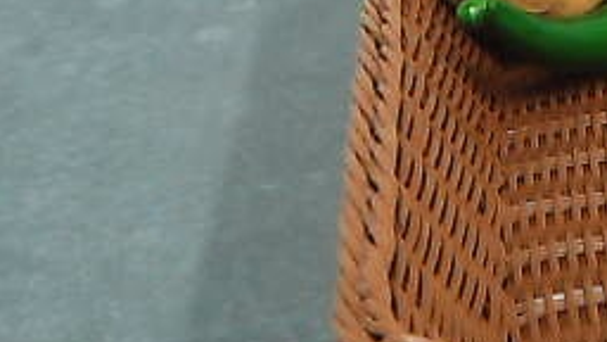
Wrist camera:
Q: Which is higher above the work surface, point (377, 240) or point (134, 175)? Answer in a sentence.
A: It's point (377, 240).
